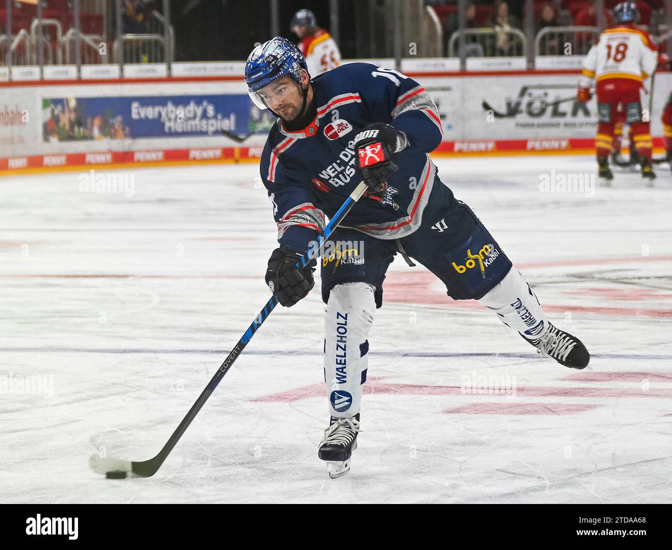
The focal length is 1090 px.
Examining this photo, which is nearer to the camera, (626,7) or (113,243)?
(113,243)

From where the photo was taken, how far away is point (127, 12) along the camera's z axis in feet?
45.0

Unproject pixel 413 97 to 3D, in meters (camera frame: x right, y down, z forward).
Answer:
(0.23, -0.54, 3.30)

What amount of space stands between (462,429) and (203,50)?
11539mm

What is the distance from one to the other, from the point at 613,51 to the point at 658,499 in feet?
30.5

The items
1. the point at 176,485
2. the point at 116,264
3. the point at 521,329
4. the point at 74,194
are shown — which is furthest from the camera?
the point at 74,194

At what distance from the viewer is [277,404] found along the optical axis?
12.5 ft

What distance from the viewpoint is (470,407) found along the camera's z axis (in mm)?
3730

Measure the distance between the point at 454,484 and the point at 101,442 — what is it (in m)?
1.16

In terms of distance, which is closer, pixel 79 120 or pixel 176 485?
pixel 176 485

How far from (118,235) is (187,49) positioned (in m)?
6.55

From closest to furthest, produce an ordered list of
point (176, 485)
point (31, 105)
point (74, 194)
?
point (176, 485)
point (74, 194)
point (31, 105)

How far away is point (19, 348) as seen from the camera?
478cm

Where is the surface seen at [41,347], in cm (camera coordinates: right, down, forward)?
(-129, 32, 479)

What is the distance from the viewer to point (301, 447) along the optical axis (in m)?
3.35

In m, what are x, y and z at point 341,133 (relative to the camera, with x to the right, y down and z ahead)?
(0.02, -0.42, 3.24)

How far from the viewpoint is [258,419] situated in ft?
11.9

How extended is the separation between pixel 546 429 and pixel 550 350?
0.40 m

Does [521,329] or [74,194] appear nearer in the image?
[521,329]

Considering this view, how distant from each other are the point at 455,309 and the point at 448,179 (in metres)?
6.25

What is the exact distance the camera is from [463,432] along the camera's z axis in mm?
3459

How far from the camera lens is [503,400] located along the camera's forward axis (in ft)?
12.5

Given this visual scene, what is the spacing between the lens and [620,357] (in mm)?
4398
